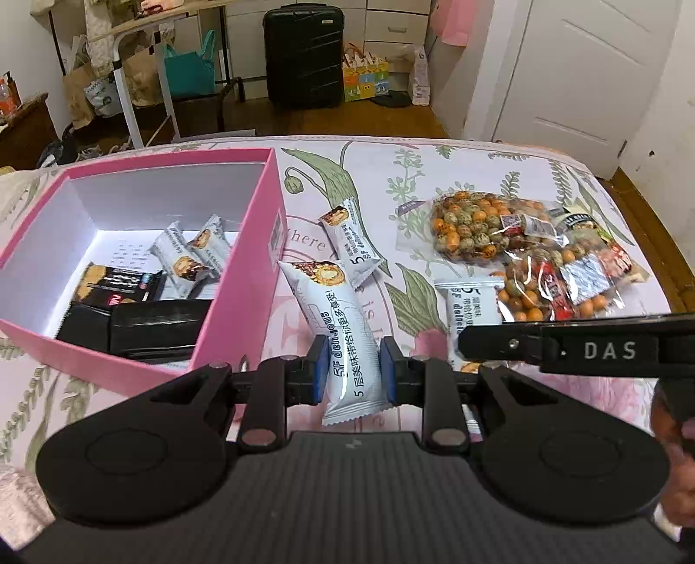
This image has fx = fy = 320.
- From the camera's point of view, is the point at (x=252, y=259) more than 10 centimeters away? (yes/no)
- Yes.
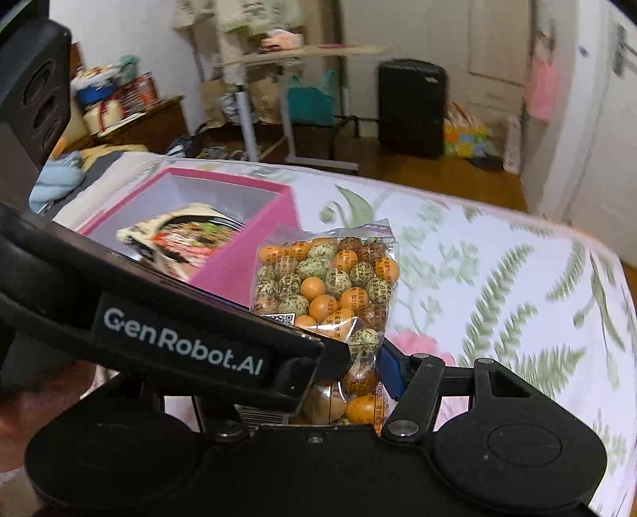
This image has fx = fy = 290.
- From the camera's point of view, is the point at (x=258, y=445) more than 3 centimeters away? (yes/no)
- Yes.
